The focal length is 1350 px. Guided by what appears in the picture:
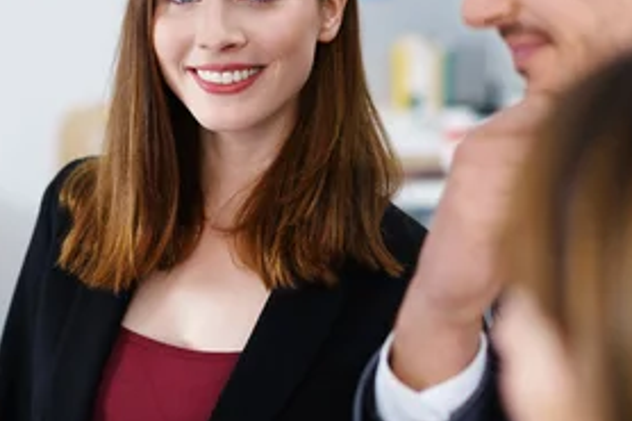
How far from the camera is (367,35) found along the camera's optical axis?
4.48m

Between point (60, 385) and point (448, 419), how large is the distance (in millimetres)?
594

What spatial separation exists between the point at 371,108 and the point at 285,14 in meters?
0.20

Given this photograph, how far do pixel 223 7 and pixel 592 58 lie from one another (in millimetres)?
580

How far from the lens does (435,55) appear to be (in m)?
4.30

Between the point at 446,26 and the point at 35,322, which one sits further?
the point at 446,26

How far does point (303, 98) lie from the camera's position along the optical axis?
63.1 inches

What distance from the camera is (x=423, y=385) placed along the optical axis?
1.07 m

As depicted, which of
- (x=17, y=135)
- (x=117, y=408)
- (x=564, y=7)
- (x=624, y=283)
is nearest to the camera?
(x=624, y=283)

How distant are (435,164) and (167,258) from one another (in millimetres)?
2432

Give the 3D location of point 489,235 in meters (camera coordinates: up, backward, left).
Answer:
(-0.02, -1.04, -0.13)

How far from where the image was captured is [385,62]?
450 cm

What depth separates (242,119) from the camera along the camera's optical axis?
1495mm

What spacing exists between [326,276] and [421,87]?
2868mm

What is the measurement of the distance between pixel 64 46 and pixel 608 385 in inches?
152

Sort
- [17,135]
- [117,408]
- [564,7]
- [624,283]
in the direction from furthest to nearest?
[17,135] > [117,408] > [564,7] > [624,283]

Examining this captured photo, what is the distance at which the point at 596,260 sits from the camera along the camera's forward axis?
26.0 inches

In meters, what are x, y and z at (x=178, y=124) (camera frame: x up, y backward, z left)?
(0.10, -1.62, 0.17)

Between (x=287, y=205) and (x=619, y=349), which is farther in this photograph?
(x=287, y=205)

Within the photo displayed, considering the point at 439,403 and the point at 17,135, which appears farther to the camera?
the point at 17,135

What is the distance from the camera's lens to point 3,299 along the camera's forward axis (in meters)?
4.48

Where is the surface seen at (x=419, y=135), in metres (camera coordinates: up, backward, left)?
(0.22, -4.07, -0.31)

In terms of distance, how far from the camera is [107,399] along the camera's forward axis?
4.91ft
